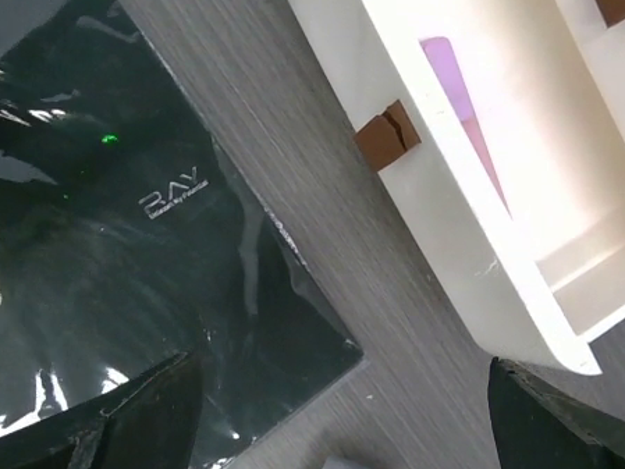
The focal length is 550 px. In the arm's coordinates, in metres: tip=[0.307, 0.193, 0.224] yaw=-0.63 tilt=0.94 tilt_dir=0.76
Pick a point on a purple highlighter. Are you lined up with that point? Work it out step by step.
Purple highlighter: at (440, 53)
Spot straight below the gripper: (268, 346)
Offset right in the picture ≈ 0.074 m
Offset up in the picture ≈ 0.152 m
Picture right, in the arm's axes = (cos(yaw), sin(yaw)) = (cos(-0.63), sin(-0.63)) = (0.808, -0.589)
Picture up, in the arm's axes = (-sin(yaw), cos(yaw)) = (0.589, 0.808)
Move = offset right × picture right + offset up × picture up = 0.074 × (0.808, -0.589) + 0.152 × (0.589, 0.808) = (0.149, 0.079) m
Target = tip + move = (0.307, 0.193) + (0.149, 0.079) = (0.456, 0.272) m
Length of the move = √(0.149² + 0.079²) = 0.169 m
Lined up (within 0.02 m)? 0.169 ≥ 0.02, so no
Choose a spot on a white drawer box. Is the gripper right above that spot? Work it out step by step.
White drawer box: at (539, 276)
Spot straight below the gripper: (268, 346)
Offset right in the picture ≈ 0.098 m
Offset up in the picture ≈ 0.035 m
Picture right, in the arm's axes = (cos(yaw), sin(yaw)) = (cos(-0.63), sin(-0.63)) = (0.808, -0.589)
Picture up, in the arm's axes = (-sin(yaw), cos(yaw)) = (0.589, 0.808)
Move = offset right × picture right + offset up × picture up = 0.098 × (0.808, -0.589) + 0.035 × (0.589, 0.808) = (0.100, -0.029) m
Target = tip + move = (0.307, 0.193) + (0.100, -0.029) = (0.407, 0.164) m
Length of the move = √(0.100² + (-0.029)²) = 0.104 m
Lined up (within 0.02 m)? 0.104 ≥ 0.02, so no
